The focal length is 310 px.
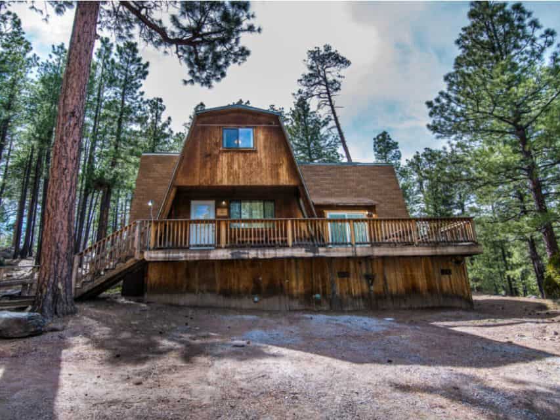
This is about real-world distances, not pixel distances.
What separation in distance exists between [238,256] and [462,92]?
44.3 ft

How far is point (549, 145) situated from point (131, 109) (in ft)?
80.1

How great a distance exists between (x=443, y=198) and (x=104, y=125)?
1063 inches

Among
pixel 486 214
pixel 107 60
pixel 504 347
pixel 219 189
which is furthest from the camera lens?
pixel 107 60

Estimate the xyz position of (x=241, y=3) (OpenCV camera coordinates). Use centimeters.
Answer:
(-130, -701, 1043)

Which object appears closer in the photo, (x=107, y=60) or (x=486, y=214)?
(x=486, y=214)

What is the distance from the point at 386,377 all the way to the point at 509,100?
1495 cm

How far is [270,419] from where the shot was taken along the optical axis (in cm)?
331

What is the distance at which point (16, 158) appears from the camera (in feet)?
79.0

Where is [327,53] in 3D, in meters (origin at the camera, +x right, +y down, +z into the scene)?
(3.85, -12.65, 24.99)

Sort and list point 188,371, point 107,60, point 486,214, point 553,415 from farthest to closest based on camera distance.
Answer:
point 107,60
point 486,214
point 188,371
point 553,415

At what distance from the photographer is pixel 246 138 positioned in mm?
13516

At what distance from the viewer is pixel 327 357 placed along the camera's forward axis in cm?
576

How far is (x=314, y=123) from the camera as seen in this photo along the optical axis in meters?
28.2

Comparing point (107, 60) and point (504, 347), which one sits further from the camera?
point (107, 60)

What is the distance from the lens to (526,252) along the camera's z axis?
1082 inches

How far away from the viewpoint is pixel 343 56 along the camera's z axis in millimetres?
24715

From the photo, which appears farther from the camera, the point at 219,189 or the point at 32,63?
the point at 32,63

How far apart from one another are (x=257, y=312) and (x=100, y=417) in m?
7.42

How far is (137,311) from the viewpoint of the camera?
357 inches

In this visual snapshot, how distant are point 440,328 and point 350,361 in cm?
433

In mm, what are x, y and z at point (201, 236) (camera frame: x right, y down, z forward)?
(-2775, 934, 10767)

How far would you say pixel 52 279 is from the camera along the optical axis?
7378mm
